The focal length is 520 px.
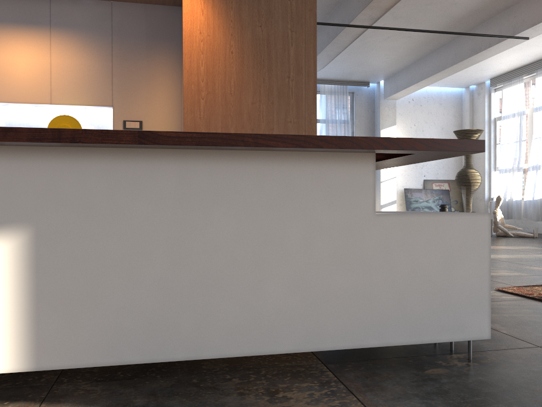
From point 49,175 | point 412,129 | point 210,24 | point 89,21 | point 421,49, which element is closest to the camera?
point 49,175

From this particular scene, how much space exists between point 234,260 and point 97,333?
0.57m

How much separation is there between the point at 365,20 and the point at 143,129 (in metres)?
4.73

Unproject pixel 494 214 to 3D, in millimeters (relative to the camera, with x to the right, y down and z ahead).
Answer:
(4754, 225, 10948)

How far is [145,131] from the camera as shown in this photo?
185cm

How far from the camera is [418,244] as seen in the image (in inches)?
85.7

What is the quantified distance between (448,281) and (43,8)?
13.0ft

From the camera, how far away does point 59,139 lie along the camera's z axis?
1.79 metres

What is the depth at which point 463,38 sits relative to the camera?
32.8 ft

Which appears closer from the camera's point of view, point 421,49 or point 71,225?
point 71,225

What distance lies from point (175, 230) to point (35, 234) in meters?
0.49

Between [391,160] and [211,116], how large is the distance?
1968 millimetres

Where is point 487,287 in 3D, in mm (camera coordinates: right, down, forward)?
(946, 367, 2240)

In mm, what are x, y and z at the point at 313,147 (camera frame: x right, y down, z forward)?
(160, -211, 1963)

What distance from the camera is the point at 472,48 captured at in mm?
9704

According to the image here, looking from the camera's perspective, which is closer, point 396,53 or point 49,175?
point 49,175

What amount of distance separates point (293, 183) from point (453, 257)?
772 millimetres

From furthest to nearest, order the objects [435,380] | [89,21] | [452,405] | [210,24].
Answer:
[89,21], [210,24], [435,380], [452,405]

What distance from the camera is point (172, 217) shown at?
198 centimetres

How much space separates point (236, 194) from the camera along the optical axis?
79.9 inches

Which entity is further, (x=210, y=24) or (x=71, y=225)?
(x=210, y=24)

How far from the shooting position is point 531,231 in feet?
40.2

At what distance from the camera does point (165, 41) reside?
4.59 m
